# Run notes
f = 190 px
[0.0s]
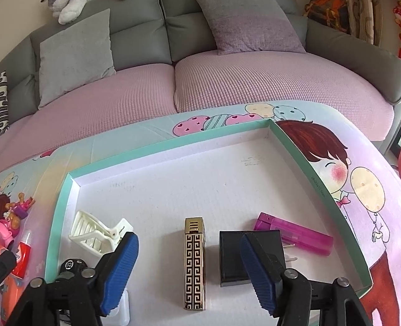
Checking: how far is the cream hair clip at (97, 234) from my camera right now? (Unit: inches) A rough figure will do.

About 5 inches.

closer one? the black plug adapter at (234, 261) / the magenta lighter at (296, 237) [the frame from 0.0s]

The black plug adapter.

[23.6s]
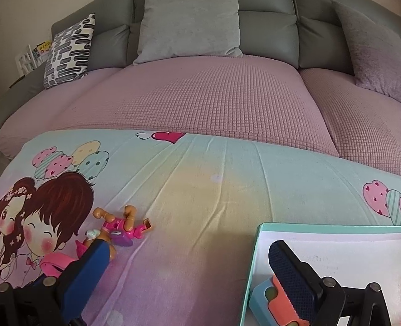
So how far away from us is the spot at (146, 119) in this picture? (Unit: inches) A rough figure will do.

About 14 inches.

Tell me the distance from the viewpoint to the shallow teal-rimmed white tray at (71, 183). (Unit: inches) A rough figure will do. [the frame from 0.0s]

About 9 inches.

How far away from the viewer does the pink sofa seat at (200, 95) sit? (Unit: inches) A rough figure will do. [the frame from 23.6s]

About 15 inches.

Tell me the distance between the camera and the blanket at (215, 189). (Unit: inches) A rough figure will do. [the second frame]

About 8 inches.

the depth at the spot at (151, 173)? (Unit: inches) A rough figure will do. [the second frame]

About 9 inches.

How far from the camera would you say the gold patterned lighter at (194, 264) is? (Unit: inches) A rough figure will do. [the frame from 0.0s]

About 5 inches.

